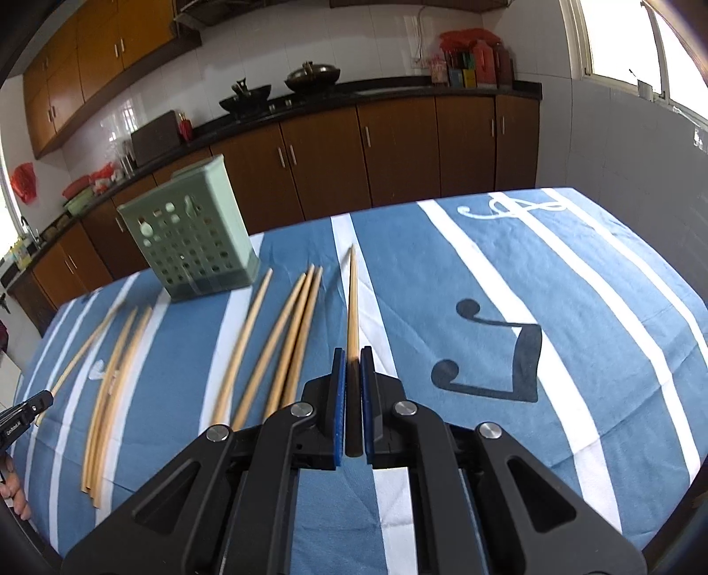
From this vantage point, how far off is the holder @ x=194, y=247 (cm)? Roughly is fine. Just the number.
25
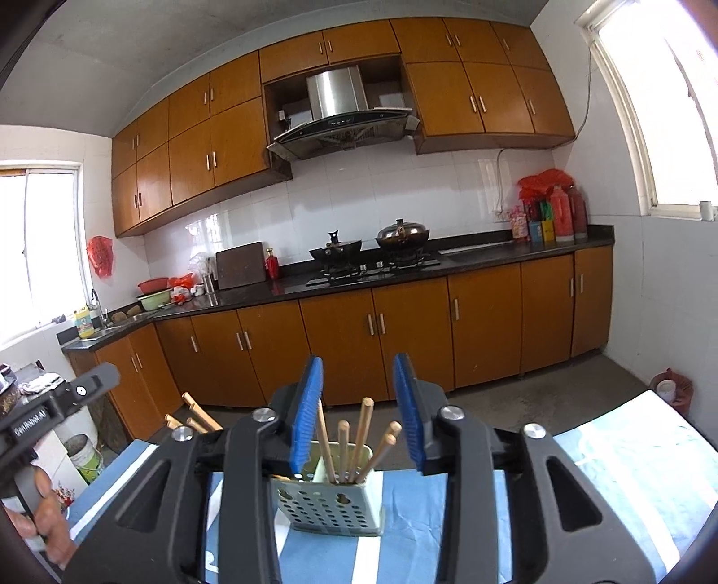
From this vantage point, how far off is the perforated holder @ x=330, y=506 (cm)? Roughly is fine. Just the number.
25
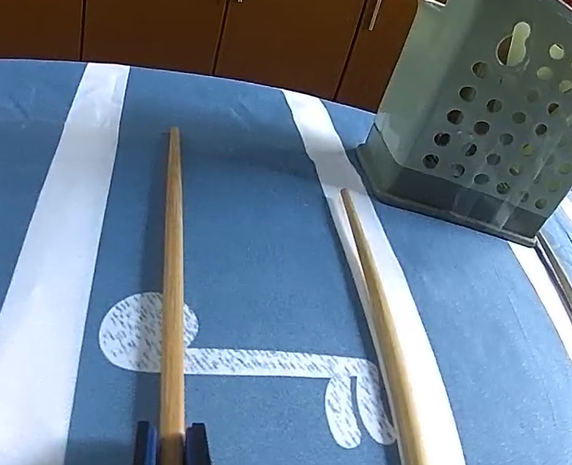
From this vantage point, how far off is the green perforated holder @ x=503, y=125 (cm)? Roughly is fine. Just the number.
23
